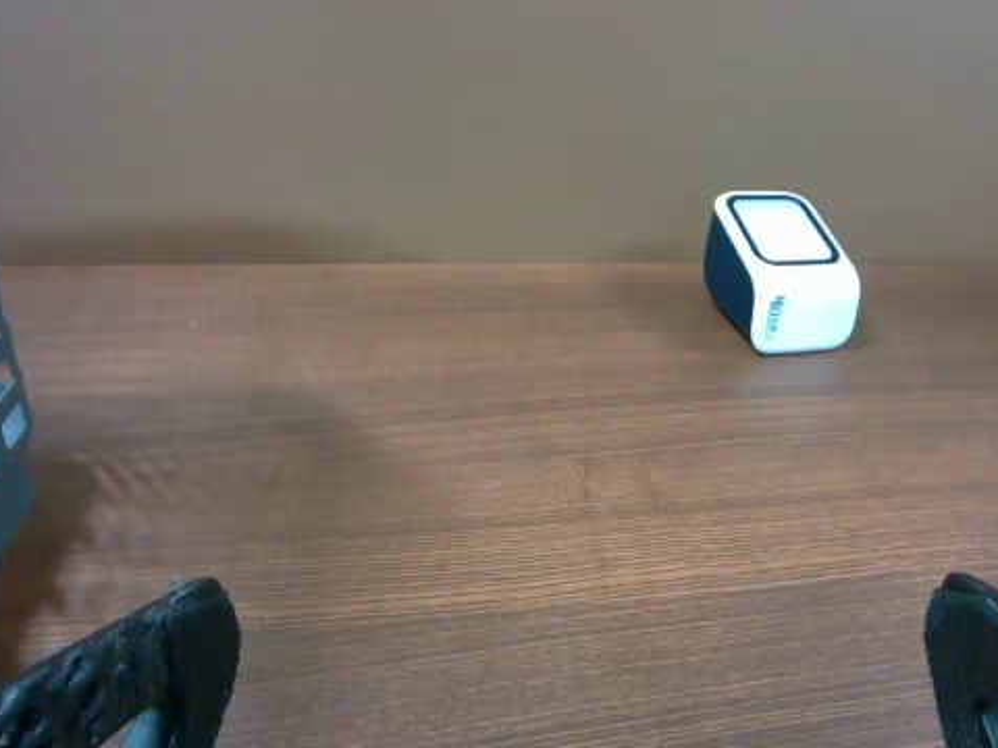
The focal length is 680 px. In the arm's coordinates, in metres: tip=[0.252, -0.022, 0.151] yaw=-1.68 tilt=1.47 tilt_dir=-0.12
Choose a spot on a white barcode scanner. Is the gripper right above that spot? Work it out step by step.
White barcode scanner: pixel (780, 273)
Going straight down, the gripper lands: below the picture
Gap right in the picture: about 0.144 m
Gap up in the picture: about 0.383 m
Picture right, in the arm's axes = (cos(yaw), sin(yaw)) = (cos(-1.68), sin(-1.68)) = (-0.109, -0.994)
Picture up, in the arm's axes = (-sin(yaw), cos(yaw)) = (0.994, -0.109)
Move = gap right * picture right + gap up * picture up = 0.144 * (-0.109, -0.994) + 0.383 * (0.994, -0.109) = (0.365, -0.185) m
Goal = tip + move = (0.252, -0.022) + (0.365, -0.185) = (0.617, -0.207) m
Length of the move = sqrt(0.365^2 + (-0.185)^2) = 0.409 m
Lined up (within 0.02 m)? 0.409 >= 0.02, so no
